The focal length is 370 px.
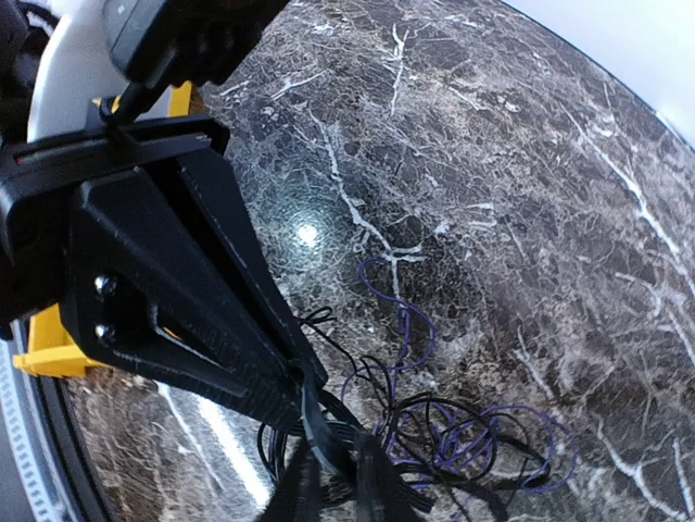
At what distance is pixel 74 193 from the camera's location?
0.244 feet

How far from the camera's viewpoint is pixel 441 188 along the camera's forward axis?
307 millimetres

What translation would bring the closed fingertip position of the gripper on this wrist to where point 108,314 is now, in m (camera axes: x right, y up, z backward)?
(-0.067, 0.036, 0.000)

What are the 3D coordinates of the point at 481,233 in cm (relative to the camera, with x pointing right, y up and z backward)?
(11.7, 2.3, -28.6)

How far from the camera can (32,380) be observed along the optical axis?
11.67 inches

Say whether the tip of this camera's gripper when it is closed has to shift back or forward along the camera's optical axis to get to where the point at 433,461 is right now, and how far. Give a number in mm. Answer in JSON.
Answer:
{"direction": "forward", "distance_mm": 136}

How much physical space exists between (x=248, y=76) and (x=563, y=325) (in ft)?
1.383

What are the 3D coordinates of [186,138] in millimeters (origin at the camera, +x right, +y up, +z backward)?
(-51, 41, -114)

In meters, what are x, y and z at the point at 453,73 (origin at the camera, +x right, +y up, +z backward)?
(0.127, 0.205, -0.358)

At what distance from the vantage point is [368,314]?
27.7cm

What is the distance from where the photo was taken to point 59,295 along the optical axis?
0.305ft

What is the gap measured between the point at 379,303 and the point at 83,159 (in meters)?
0.229

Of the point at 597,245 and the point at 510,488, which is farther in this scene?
the point at 597,245

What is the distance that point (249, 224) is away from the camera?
0.109 meters

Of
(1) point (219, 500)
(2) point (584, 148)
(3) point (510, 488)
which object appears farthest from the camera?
(2) point (584, 148)

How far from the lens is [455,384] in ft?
0.813

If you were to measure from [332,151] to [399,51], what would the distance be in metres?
0.166

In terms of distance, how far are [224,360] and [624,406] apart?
29.5 cm

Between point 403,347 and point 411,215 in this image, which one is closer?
point 403,347

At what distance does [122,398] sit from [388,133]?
347mm

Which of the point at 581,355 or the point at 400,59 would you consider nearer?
the point at 581,355

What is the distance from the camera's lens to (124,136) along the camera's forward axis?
0.098 metres

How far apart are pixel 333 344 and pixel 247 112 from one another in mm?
267

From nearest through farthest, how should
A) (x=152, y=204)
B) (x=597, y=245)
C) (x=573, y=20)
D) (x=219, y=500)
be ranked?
(x=152, y=204), (x=219, y=500), (x=597, y=245), (x=573, y=20)

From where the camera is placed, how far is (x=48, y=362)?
0.222 metres

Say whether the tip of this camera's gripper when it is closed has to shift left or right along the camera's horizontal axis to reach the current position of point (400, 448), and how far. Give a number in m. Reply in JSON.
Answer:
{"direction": "right", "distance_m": 0.044}

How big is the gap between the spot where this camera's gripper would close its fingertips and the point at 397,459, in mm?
171
